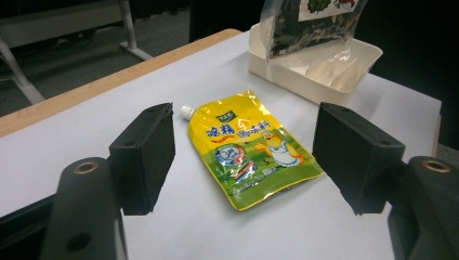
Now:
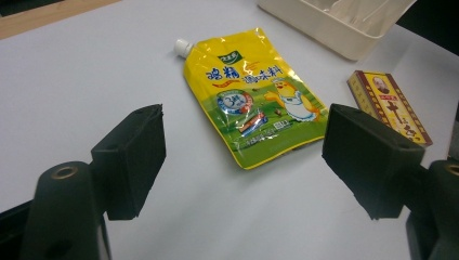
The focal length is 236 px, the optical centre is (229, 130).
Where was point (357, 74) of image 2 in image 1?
hidden
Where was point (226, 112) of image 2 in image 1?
[223, 163]
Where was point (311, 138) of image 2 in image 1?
[296, 180]
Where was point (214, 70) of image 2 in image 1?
[213, 129]
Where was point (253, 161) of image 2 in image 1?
[246, 203]
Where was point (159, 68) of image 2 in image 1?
hidden
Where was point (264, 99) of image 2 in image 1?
[254, 150]
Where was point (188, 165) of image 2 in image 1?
[193, 209]
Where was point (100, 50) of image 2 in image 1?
[121, 119]
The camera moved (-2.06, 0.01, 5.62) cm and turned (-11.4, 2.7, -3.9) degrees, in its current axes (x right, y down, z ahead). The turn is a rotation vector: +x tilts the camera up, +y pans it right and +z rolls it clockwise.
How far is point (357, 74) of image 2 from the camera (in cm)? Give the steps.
Same point in image 1: hidden, so can't triangulate
Depth ≈ 33.1 cm
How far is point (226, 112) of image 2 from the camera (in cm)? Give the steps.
Same point in image 1: (223, 163)
Lens distortion: small
Without the rotation = (223, 163) rotated by (11.4, -2.7, 3.9) degrees = (211, 115)
Shift in x = 211 - 226 = -15 px
Pixels from centre = 211 - 229 = -18 px
Depth = (focal length × move right - pixels from centre × move ahead) / shift = (236 × (-2.06) - (-18) × 5.62) / (-15) = (-486.16 - (-101.16)) / (-15) = -385 / (-15) = 25.7 cm
